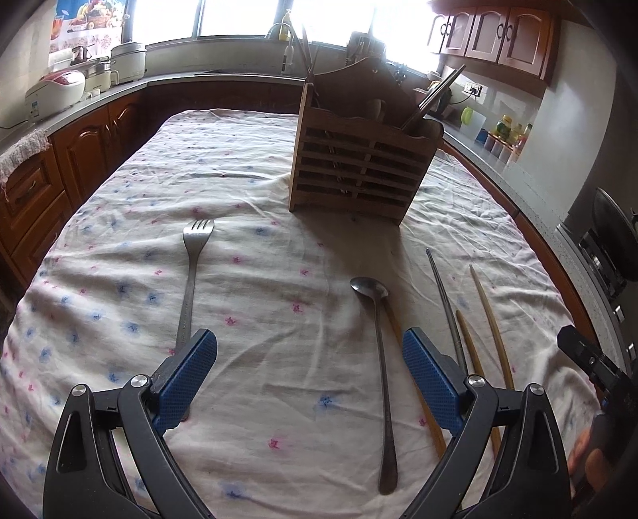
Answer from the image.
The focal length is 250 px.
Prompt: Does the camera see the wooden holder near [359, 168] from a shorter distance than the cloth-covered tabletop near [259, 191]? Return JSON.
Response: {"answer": true}

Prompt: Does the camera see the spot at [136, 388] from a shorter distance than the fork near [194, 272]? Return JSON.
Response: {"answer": true}

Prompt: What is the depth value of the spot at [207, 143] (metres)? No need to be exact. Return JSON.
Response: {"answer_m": 0.37}

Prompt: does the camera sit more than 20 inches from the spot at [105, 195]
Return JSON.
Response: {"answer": false}

